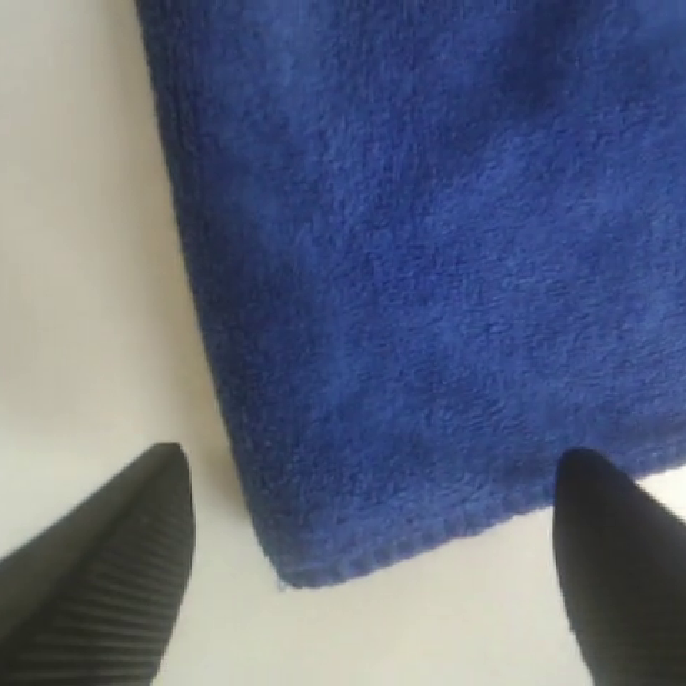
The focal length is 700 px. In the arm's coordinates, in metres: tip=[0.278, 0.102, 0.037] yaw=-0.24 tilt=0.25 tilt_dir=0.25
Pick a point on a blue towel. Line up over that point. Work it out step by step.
Blue towel: at (493, 235)
Spot straight below the gripper: (351, 463)
Offset right in the image ≈ 0.031 m
Offset up in the image ≈ 0.042 m
Image right, in the arm's axes = (cos(yaw), sin(yaw)) = (cos(-0.24), sin(-0.24)) = (0.971, -0.238)
Image up, in the arm's axes = (-sin(yaw), cos(yaw)) = (0.238, 0.971)
Move = offset right × image right + offset up × image up = 0.031 × (0.971, -0.238) + 0.042 × (0.238, 0.971) = (0.040, 0.033) m
New position = tip + move = (0.278, 0.102) + (0.040, 0.033) = (0.318, 0.135) m
Distance to move = √(0.040² + 0.033²) = 0.052 m
Lined up already (within 0.02 m)? 0.052 ≥ 0.02, so no
